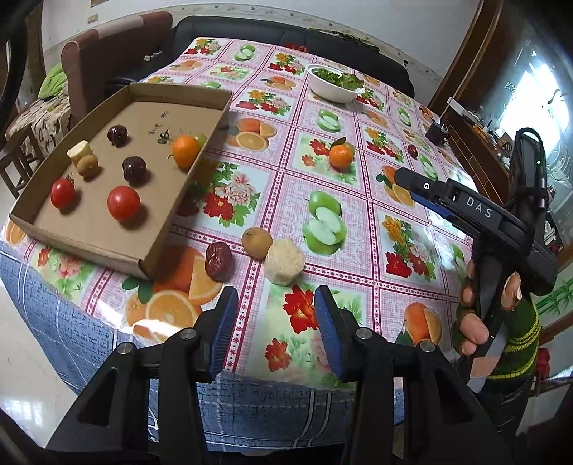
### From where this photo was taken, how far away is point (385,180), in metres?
0.312m

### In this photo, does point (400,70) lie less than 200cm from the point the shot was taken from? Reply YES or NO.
YES

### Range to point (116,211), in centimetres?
15.5cm

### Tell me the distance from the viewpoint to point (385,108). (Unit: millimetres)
499mm

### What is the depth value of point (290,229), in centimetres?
22.2cm

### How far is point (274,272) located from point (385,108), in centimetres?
60.2cm

